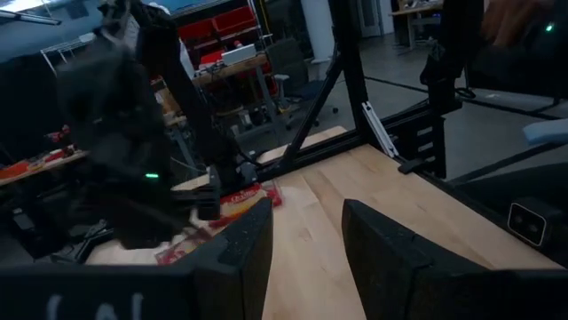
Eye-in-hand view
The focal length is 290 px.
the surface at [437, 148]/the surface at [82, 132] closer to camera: surface at [82, 132]
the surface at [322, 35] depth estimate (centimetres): 494.5
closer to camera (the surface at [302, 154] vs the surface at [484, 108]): surface at [302, 154]
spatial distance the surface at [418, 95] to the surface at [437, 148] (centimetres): 275.1
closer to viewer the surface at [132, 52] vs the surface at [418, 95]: surface at [132, 52]
